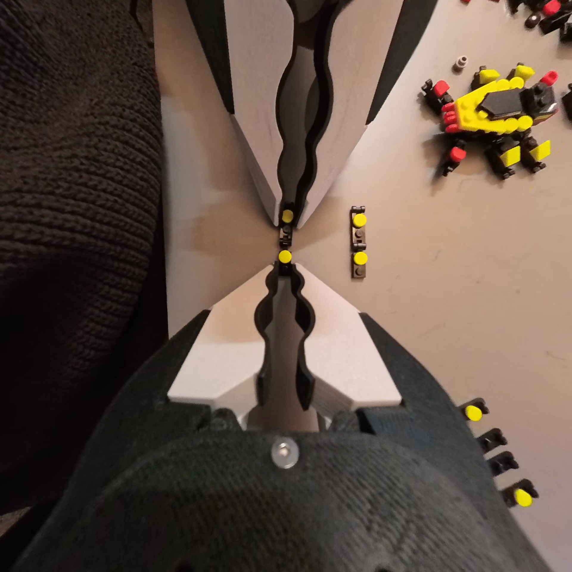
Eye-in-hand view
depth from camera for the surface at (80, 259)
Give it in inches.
4.0in.
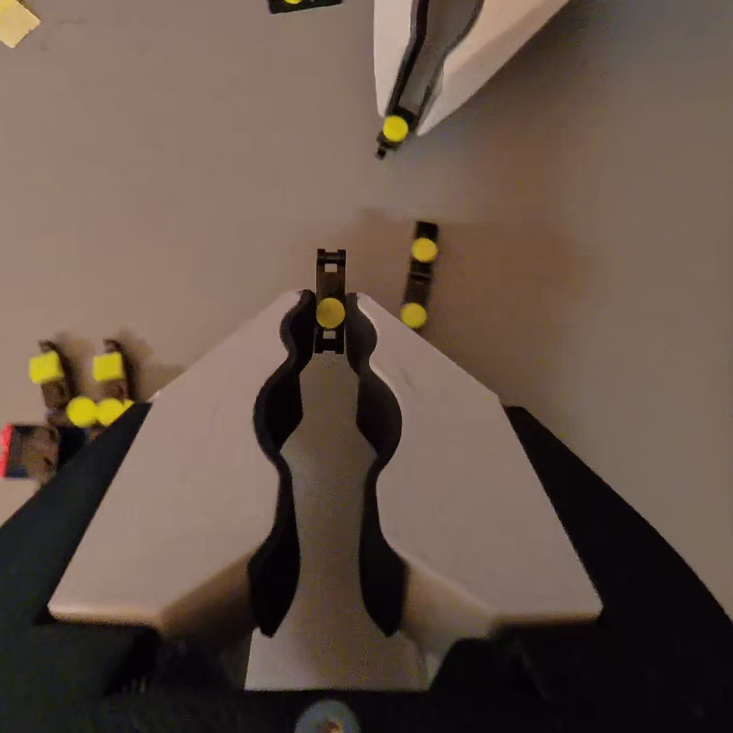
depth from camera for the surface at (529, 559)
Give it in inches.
2.8in.
